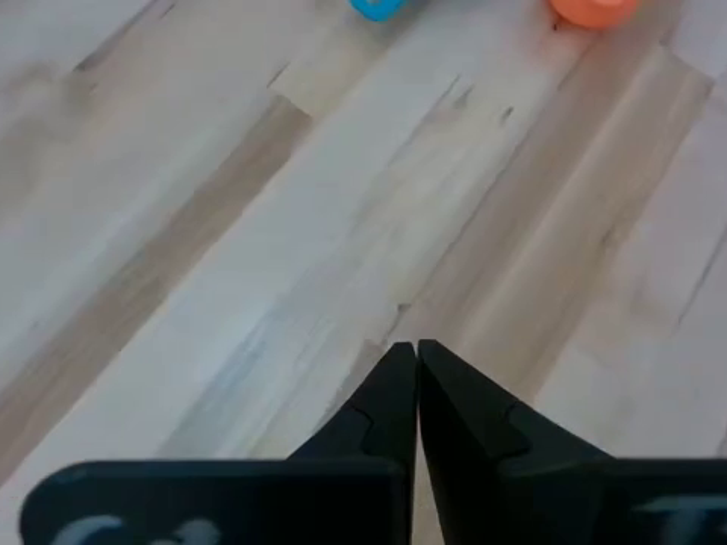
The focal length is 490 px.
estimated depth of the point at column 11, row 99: 11 in
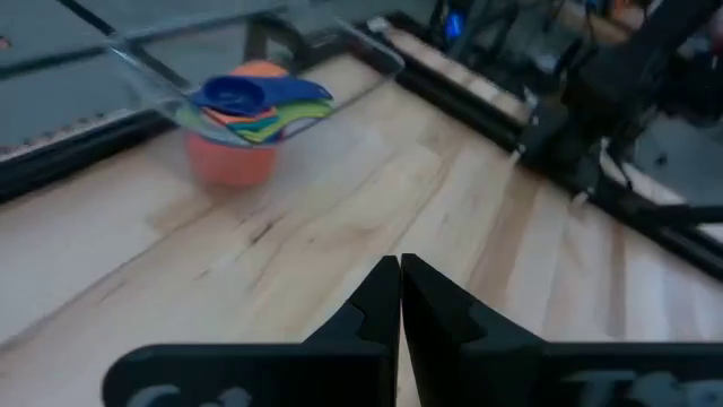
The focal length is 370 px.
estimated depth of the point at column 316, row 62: 21 in
